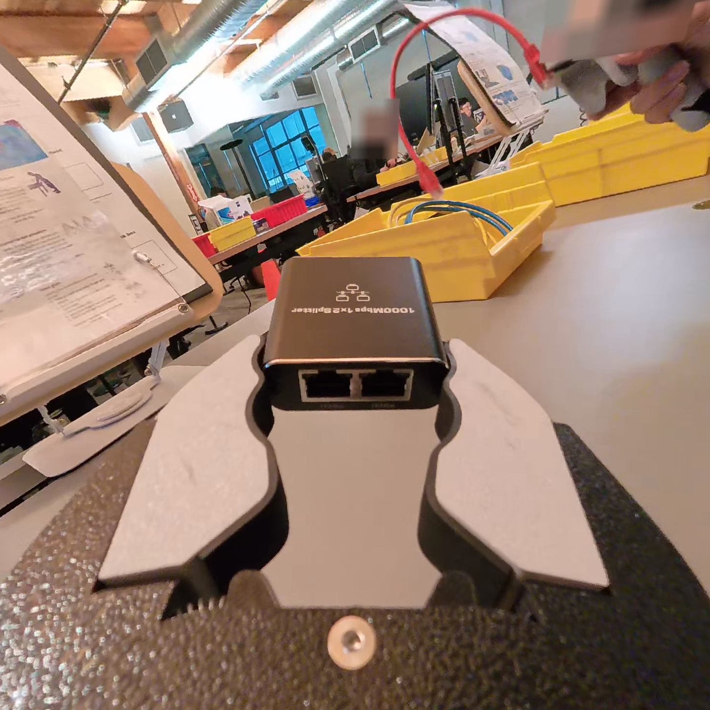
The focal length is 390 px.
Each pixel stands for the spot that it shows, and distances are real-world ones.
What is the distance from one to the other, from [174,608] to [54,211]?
0.541m

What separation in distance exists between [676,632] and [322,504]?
0.214 metres

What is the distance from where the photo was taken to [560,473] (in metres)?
0.076

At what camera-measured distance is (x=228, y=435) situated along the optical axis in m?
0.085

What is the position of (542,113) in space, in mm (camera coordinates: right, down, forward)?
(559, -712, 1217)

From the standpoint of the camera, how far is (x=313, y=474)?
27.8cm

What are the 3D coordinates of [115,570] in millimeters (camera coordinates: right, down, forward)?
(-37, 34, 59)

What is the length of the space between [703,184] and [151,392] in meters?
0.816

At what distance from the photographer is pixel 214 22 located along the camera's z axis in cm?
421.4

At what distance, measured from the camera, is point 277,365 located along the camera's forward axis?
10.8 centimetres

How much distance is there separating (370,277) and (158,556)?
0.335 feet

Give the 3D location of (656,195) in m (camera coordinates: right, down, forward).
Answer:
(0.443, -0.230, 0.592)

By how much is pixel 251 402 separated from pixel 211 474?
0.023 metres

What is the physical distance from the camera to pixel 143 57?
4.900 m

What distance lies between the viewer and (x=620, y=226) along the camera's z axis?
51.2cm

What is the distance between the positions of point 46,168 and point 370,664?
1.992 feet

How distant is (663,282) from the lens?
1.143ft

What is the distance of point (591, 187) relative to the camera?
68.5 centimetres
